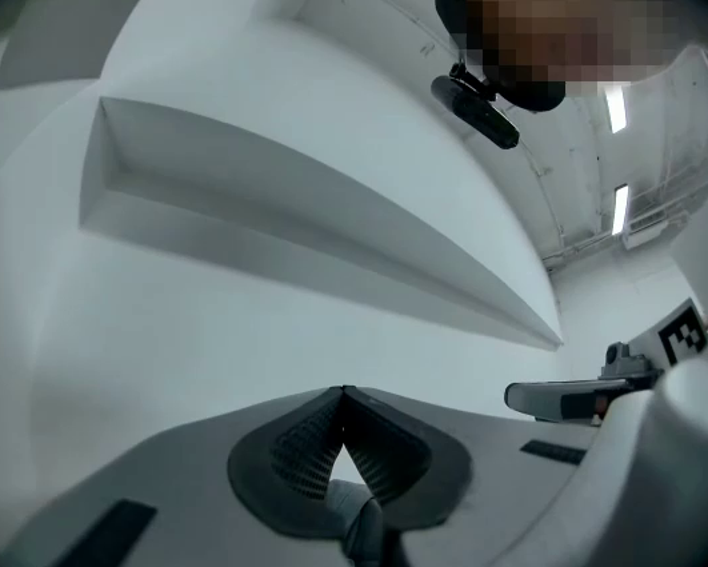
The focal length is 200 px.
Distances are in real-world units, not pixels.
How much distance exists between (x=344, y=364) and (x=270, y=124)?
427 millimetres

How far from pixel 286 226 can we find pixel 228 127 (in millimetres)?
208

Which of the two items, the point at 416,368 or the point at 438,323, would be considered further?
the point at 438,323

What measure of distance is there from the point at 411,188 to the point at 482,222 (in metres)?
0.470

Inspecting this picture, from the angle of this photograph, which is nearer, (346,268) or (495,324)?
(346,268)

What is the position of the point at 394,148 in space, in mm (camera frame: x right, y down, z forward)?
(102, -332, 446)

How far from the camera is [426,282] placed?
2.014 ft

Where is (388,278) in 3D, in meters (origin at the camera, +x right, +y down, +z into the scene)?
(0.089, -0.014, 0.514)

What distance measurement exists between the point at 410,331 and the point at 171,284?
513 millimetres

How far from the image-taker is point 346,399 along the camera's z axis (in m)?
0.097

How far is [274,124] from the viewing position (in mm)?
245

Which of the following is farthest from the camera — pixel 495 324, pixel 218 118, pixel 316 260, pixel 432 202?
pixel 495 324

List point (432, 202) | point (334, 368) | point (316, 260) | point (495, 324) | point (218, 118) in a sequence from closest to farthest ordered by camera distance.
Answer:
point (218, 118) → point (334, 368) → point (316, 260) → point (432, 202) → point (495, 324)

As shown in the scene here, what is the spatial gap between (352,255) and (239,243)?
9.67 inches

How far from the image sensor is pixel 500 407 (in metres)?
0.746

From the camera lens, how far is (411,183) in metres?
0.419

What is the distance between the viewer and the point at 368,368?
0.397m

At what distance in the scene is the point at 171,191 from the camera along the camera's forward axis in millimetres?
267

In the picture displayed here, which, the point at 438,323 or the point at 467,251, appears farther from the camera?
the point at 438,323

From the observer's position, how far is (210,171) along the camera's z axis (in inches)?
10.70

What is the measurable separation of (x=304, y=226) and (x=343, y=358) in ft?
0.925

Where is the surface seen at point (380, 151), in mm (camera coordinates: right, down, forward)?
(61, -287, 397)

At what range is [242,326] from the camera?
0.285 metres
